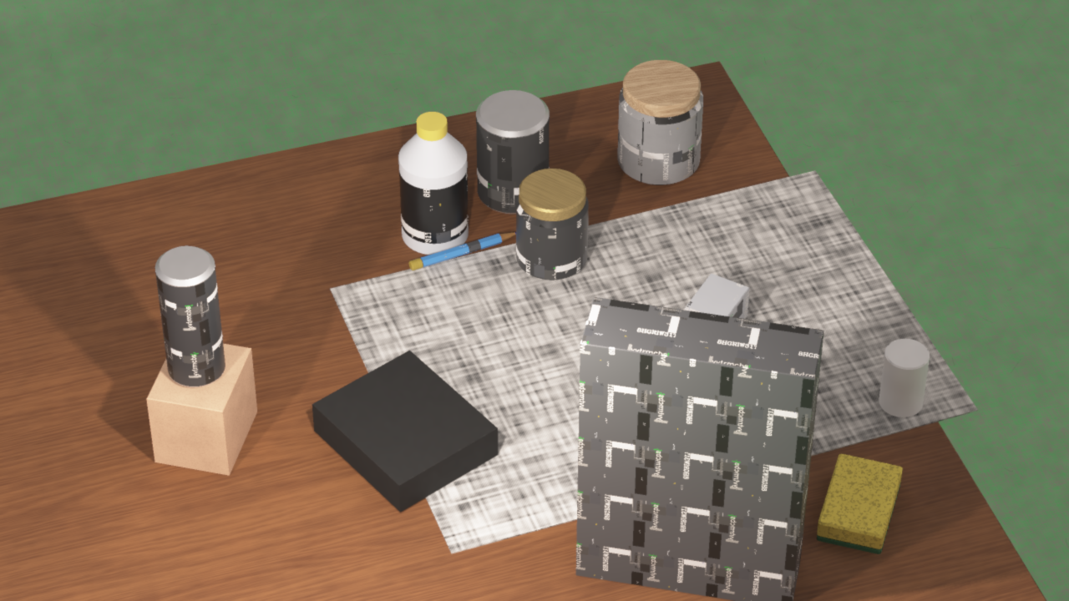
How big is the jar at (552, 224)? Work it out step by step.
True span ≈ 11.1 cm
Endpoints: (552, 169), (552, 280)
Span in pixels = 280 − 169 = 111 px
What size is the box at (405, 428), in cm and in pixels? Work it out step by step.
True span ≈ 12.3 cm
Endpoints: (362, 475), (448, 384)
Span in pixels = √((448 − 362)² + (475 − 384)²) = 125 px
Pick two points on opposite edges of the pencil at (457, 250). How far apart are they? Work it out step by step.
True span ≈ 11.7 cm
Endpoints: (409, 266), (515, 233)
Span in pixels = √((515 − 409)² + (266 − 233)²) = 111 px
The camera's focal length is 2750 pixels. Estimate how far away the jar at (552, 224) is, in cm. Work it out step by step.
Distance from the camera = focal length × true span ÷ span in pixels = 2750 × 11.1 ÷ 111 = 275.0 cm
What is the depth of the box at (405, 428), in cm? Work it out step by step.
Distance from the camera = focal length × true span ÷ span in pixels = 2750 × 12.3 ÷ 125 = 270.6 cm
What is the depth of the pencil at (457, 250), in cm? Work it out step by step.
Distance from the camera = focal length × true span ÷ span in pixels = 2750 × 11.7 ÷ 111 = 289.9 cm
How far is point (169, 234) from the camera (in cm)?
280.1
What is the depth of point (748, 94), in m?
4.318
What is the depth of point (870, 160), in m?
4.201
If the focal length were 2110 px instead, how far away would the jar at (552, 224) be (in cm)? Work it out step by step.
Distance from the camera = focal length × true span ÷ span in pixels = 2110 × 11.1 ÷ 111 = 211.0 cm
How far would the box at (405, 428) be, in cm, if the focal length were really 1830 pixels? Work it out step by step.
Distance from the camera = focal length × true span ÷ span in pixels = 1830 × 12.3 ÷ 125 = 180.1 cm
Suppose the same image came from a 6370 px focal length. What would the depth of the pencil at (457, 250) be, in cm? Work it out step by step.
Distance from the camera = focal length × true span ÷ span in pixels = 6370 × 11.7 ÷ 111 = 671.4 cm
